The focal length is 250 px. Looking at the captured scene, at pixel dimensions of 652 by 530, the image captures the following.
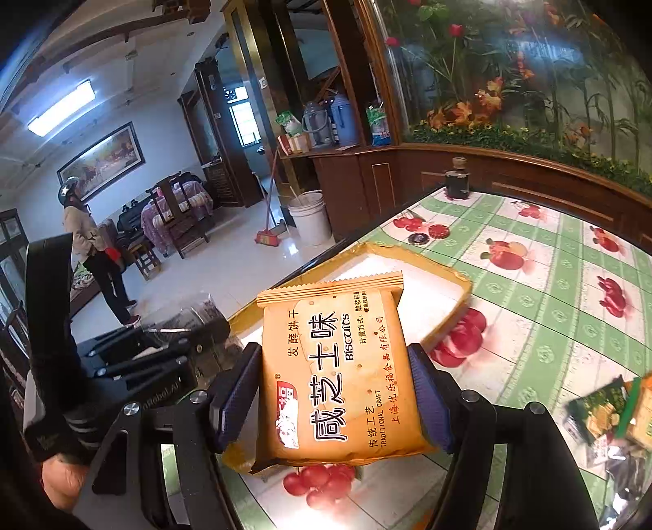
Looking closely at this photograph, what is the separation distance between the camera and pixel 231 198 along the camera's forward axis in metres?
3.657

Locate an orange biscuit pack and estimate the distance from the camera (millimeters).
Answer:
(338, 367), 103 millimeters

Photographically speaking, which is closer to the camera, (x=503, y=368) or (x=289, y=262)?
(x=503, y=368)

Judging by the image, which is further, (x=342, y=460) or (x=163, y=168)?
(x=163, y=168)

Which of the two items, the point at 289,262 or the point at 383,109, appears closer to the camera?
the point at 383,109

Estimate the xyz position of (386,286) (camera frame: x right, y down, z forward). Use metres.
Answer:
(0.028, 0.003, 0.129)

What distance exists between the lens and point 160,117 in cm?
313.6

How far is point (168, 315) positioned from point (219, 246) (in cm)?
275.7

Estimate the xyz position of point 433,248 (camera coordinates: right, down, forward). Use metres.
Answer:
(0.162, -0.053, 0.381)

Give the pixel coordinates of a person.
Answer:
(89,244)

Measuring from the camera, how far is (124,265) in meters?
3.159

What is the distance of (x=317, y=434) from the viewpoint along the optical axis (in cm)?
8.6

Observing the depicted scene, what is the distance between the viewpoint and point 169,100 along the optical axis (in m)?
3.069

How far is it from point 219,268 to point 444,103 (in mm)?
2213

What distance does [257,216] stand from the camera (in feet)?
10.124

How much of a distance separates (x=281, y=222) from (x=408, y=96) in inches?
70.27

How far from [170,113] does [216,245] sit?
331.9cm

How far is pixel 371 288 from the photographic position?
0.421ft

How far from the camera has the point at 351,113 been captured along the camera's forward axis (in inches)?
51.69

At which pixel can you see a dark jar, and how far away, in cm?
(456, 179), 48.6 cm

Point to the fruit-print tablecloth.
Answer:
(549, 285)
